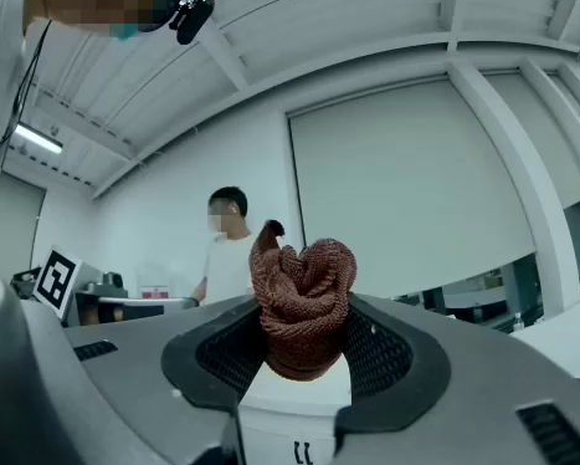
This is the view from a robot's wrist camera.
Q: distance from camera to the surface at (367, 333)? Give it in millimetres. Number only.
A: 85
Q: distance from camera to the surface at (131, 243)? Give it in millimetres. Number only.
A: 1871
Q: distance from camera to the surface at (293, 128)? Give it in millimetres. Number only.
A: 1480
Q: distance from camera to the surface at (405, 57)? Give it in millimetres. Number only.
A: 988
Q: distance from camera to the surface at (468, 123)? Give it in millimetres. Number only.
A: 902
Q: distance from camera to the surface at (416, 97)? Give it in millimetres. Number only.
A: 1092
